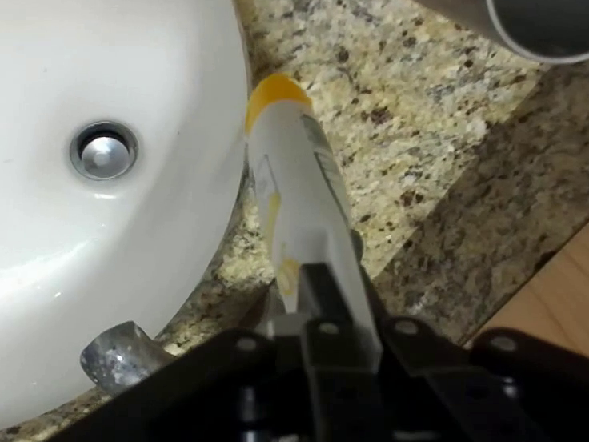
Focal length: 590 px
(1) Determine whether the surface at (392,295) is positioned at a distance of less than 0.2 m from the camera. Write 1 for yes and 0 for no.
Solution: 0
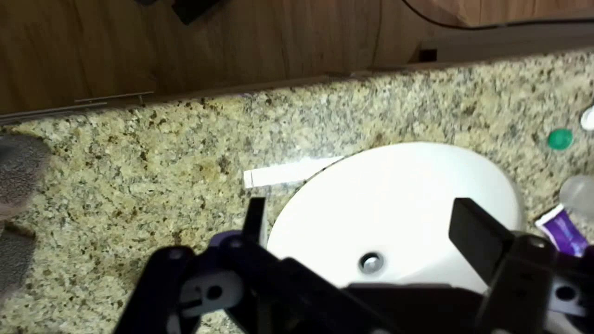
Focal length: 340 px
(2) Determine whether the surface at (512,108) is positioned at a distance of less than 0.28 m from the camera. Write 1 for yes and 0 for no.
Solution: 0
